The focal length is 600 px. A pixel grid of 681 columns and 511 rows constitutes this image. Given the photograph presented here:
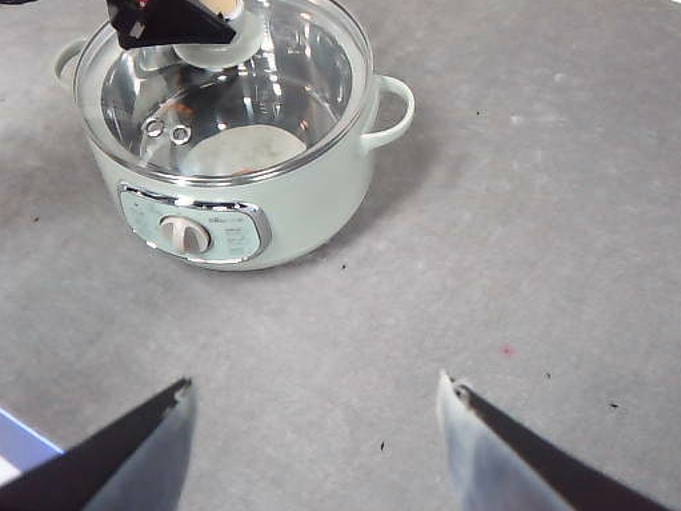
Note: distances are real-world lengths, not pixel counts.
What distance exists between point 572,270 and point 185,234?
33.7 centimetres

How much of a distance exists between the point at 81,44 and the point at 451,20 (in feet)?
1.36

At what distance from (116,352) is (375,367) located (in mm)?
217

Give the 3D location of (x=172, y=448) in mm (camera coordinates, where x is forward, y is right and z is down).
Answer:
(109, -31, 36)

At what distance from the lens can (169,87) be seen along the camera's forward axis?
54.4 cm

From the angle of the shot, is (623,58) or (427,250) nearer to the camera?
(427,250)

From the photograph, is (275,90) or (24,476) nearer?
(24,476)

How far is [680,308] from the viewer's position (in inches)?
20.49

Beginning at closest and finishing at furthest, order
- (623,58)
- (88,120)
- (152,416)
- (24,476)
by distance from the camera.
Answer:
(24,476) → (152,416) → (88,120) → (623,58)

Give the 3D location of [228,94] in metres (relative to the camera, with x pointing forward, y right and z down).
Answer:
(0.575, -0.106, -0.153)

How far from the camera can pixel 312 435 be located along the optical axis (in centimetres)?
46.3

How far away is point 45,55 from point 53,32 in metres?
0.04

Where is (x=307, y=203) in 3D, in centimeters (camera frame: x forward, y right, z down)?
(47.0, -2.6, -4.1)

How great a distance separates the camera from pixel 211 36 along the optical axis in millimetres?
433

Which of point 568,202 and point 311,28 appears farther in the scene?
point 568,202

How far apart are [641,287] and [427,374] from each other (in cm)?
20.8

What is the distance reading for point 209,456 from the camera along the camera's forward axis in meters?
0.46

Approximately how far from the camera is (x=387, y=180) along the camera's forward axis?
59.7 centimetres

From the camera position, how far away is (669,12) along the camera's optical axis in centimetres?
72.6

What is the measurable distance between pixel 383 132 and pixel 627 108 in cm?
32.4

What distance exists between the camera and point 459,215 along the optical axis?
57.5cm

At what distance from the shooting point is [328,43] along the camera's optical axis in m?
0.52

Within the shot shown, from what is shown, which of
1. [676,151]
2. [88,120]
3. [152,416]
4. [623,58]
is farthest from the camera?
[623,58]
